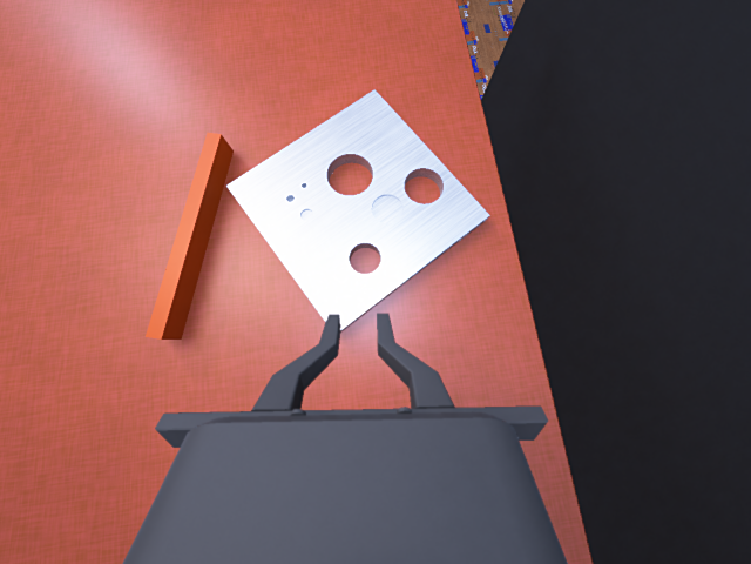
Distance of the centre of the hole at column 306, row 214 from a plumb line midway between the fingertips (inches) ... 4.7
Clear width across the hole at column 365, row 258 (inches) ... 1.2
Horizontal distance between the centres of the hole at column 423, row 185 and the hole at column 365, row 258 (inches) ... 3.6
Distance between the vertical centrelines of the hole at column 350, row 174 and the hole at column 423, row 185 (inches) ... 2.9
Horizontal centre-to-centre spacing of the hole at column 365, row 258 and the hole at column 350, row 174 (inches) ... 3.4
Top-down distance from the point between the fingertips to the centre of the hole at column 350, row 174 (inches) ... 5.9
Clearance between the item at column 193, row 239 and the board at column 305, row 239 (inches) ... 0.5
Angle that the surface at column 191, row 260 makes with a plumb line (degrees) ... 0
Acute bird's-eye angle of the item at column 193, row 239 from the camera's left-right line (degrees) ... 82
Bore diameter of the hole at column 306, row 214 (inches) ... 0.5
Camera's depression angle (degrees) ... 78
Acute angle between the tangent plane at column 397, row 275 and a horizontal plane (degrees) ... 1
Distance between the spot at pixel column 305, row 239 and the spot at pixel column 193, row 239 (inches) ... 4.0
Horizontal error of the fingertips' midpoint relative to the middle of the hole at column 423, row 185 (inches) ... 5.8
